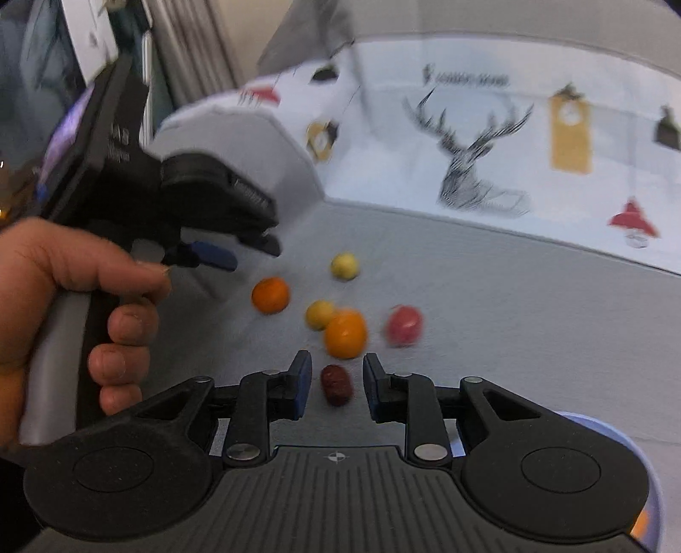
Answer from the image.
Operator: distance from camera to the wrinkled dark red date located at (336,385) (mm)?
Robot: 233 mm
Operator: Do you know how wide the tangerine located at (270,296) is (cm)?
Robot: 3.8 cm
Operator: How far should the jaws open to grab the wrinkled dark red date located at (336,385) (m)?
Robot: 0.023 m
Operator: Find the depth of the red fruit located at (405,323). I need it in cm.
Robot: 25.0 cm
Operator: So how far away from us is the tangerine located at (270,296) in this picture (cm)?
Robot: 30.6 cm
